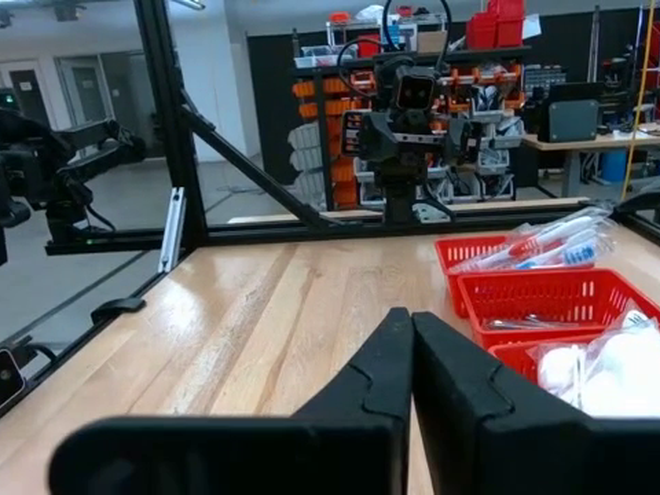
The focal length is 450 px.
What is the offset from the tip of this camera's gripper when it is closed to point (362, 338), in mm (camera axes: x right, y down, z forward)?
(14, 75, 350)

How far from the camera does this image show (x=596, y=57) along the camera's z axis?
3587mm

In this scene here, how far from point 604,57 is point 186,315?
173.24 inches

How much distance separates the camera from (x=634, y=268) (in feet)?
1.760

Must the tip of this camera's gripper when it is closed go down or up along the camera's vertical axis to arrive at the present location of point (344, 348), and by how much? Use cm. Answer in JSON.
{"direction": "down", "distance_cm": 8.2}

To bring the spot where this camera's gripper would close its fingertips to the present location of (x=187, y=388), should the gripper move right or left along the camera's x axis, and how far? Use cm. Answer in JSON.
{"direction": "left", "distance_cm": 14.7}

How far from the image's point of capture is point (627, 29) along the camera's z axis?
3.643m

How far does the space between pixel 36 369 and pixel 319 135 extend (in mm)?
2303

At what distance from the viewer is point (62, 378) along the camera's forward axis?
447mm

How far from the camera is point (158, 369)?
44.5 centimetres

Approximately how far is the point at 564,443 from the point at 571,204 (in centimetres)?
84.7

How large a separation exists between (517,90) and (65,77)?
4.453 metres

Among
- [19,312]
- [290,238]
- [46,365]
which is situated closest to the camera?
[46,365]

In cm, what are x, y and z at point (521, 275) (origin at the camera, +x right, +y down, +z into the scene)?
(19.7, 2.9, 43.9)

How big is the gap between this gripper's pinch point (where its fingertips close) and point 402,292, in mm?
446

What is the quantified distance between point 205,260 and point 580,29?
4.155 meters

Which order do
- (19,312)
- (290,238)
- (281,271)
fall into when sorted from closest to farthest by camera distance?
(281,271) < (290,238) < (19,312)

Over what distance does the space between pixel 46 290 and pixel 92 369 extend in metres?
2.620

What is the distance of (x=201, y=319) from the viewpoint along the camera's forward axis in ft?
1.759

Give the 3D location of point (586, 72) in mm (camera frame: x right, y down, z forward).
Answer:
(2226, -1525, 3660)

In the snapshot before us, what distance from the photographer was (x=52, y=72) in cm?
460.8

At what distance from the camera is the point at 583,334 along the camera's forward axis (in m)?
0.325

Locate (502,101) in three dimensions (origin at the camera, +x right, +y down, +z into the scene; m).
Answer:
(0.858, -0.728, 2.135)

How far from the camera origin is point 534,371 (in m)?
0.308

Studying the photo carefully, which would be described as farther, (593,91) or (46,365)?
(593,91)

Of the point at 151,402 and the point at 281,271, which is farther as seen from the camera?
the point at 281,271
